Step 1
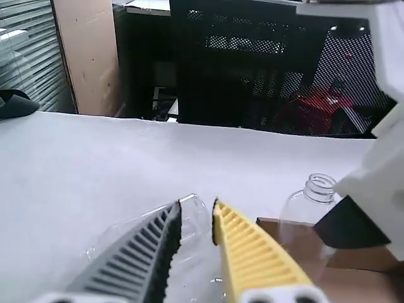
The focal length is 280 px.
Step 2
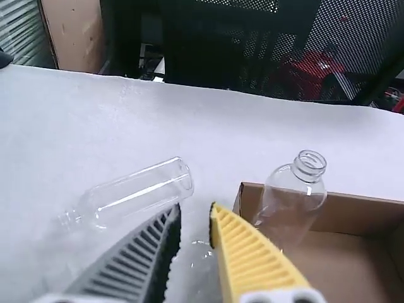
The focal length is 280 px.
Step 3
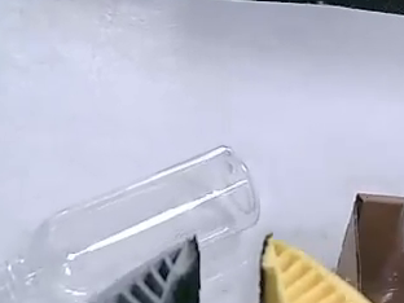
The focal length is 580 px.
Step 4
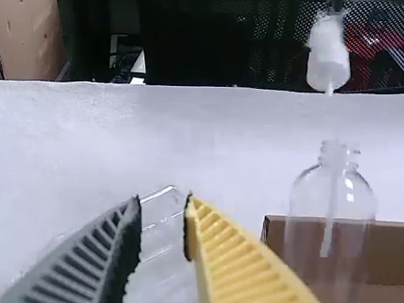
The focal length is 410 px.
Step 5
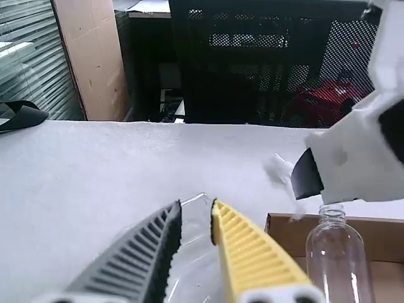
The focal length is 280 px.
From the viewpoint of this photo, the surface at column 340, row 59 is 19.8 inches away.
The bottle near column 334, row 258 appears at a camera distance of 7.5 inches.
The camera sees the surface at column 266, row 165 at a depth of 14.8 inches.
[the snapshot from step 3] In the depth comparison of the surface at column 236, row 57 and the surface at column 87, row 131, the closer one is the surface at column 87, row 131.
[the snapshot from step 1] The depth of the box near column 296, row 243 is 7.7 inches.
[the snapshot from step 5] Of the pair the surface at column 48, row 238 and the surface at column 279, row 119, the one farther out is the surface at column 279, row 119.
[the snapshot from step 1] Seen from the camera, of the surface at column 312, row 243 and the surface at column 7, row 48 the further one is the surface at column 7, row 48.
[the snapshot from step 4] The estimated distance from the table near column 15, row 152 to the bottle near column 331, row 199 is 10.8 inches.
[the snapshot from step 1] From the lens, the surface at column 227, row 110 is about 23.3 inches away.
